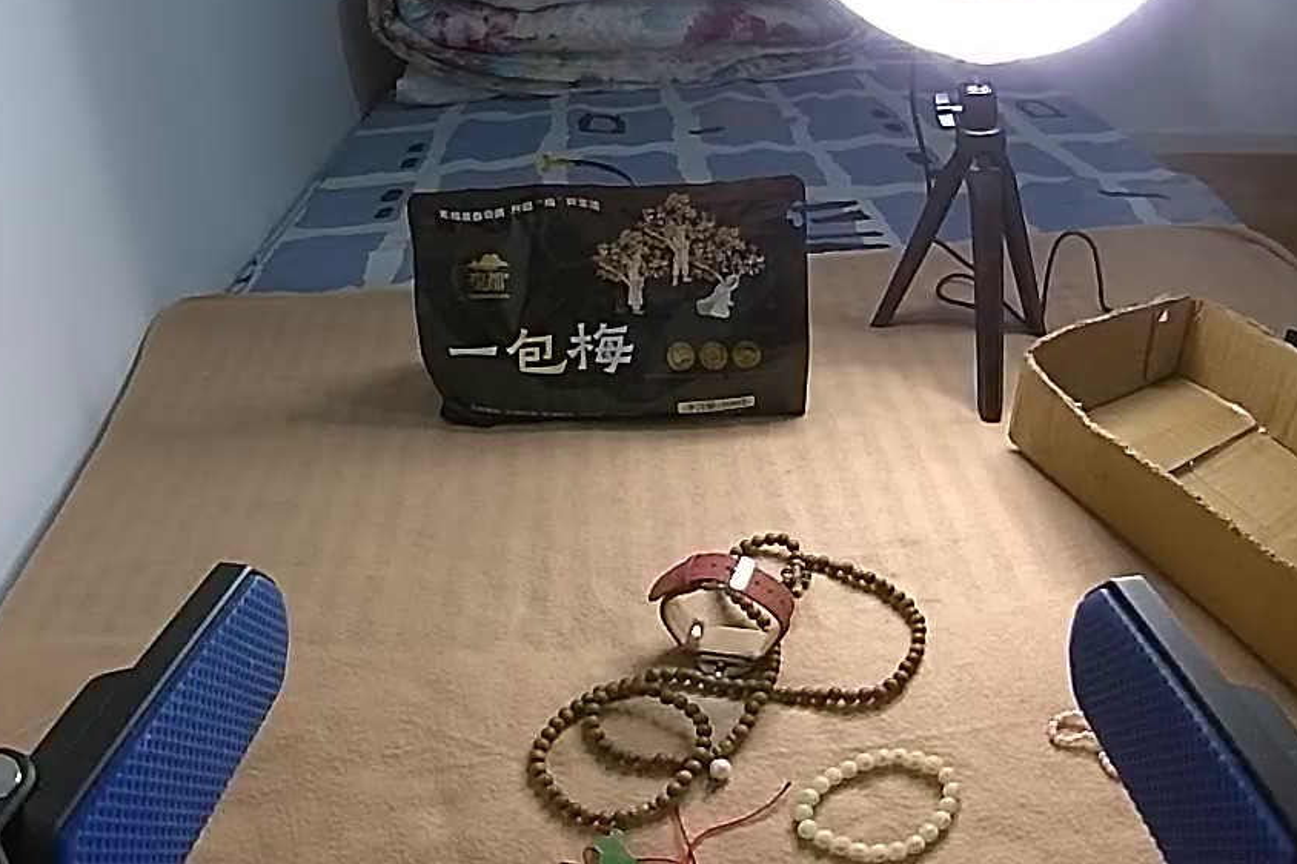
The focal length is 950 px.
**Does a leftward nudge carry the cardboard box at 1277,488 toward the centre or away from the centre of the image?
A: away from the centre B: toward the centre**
B

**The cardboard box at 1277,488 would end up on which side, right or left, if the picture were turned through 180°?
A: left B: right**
A

